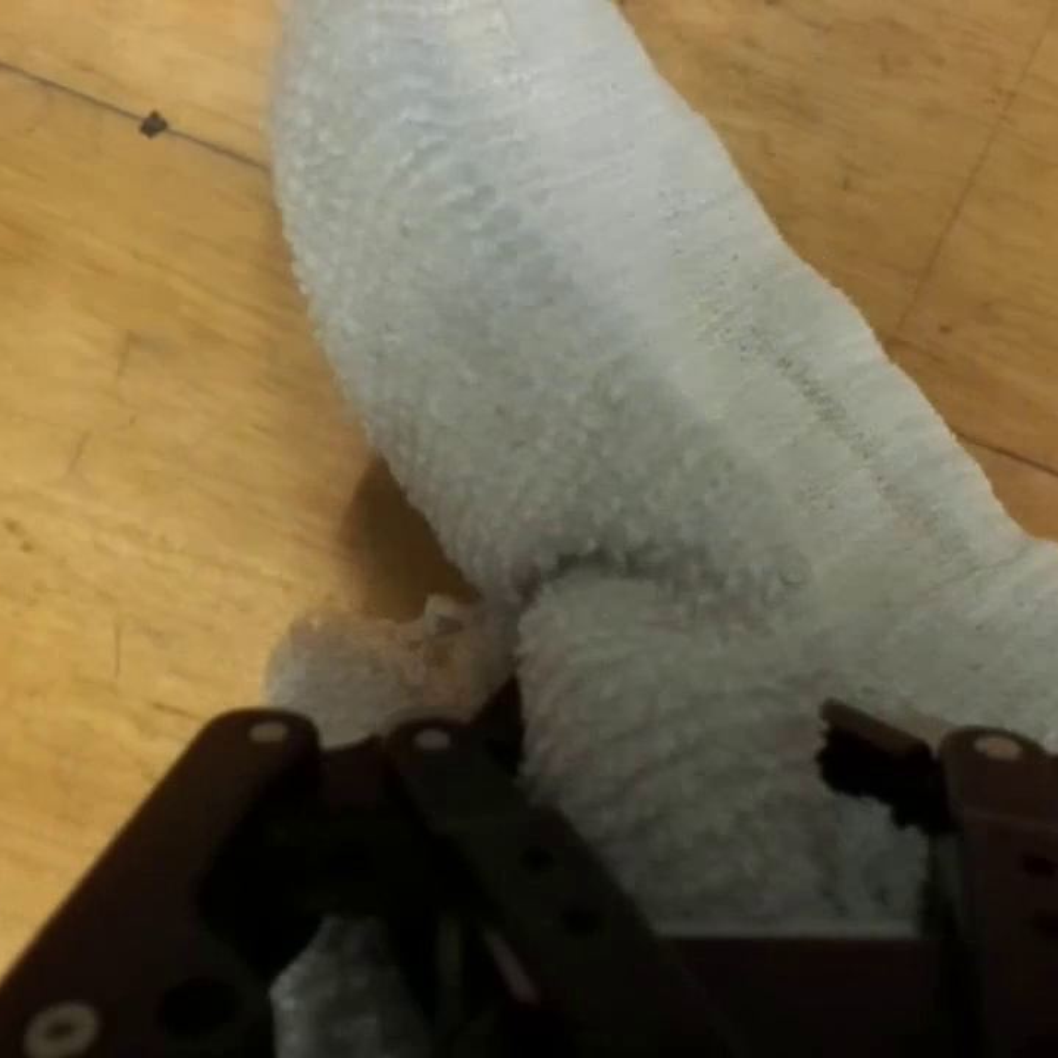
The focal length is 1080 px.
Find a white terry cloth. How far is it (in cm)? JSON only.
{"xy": [694, 482], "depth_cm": 14.9}
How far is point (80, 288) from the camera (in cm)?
21.9
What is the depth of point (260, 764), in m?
0.113
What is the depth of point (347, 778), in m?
0.116
